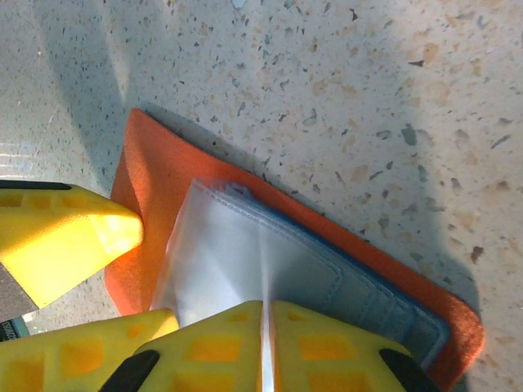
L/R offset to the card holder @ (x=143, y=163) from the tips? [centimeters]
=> 5.4 centimeters left
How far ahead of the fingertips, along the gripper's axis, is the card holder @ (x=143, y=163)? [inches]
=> 2.5 inches
